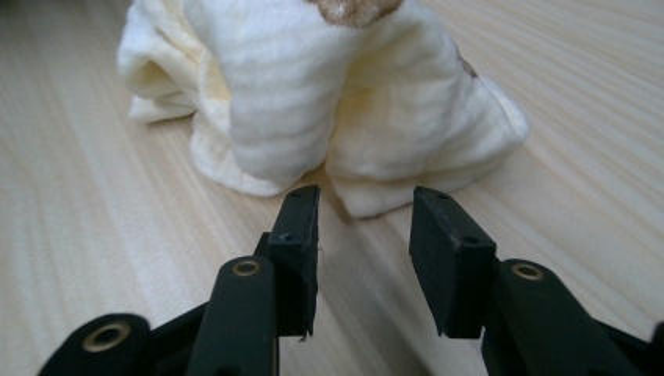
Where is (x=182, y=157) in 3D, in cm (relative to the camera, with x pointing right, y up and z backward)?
(-6.2, 1.3, -14.3)

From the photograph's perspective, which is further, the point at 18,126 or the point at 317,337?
the point at 18,126

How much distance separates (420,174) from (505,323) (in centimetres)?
5.7

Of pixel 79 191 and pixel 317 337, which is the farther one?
pixel 79 191

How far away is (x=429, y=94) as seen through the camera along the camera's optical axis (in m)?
0.098

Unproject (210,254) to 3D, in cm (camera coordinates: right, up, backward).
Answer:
(-4.3, -2.3, -12.1)

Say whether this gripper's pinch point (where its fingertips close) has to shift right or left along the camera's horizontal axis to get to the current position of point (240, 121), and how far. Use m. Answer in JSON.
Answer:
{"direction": "left", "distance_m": 0.035}

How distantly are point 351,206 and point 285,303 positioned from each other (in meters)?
0.057

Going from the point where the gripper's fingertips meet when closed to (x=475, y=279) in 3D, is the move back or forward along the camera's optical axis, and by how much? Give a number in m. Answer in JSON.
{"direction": "back", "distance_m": 0.044}

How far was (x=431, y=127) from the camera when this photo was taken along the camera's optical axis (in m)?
0.101

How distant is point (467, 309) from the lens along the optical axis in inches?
2.79

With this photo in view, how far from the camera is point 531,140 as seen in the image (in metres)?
0.135

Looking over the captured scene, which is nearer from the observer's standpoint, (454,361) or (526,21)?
(454,361)

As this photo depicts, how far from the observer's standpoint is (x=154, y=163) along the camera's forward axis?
5.60 inches

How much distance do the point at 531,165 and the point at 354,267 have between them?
79mm

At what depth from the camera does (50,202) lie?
0.450 ft

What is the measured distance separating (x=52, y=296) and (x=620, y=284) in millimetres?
190

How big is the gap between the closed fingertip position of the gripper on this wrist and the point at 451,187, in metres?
0.034

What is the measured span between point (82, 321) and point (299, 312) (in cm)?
9.0

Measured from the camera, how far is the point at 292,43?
0.083 meters

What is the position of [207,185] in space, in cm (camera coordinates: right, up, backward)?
(-4.9, 0.1, -13.5)

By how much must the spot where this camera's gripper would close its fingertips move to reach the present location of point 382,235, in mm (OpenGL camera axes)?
(9, -8, -7)

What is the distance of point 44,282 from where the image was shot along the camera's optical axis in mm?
121

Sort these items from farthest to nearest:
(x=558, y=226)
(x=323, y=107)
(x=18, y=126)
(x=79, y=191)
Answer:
(x=18, y=126)
(x=79, y=191)
(x=558, y=226)
(x=323, y=107)

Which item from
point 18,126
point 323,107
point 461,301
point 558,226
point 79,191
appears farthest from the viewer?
point 18,126

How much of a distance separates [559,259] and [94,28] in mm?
252

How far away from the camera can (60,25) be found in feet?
0.641
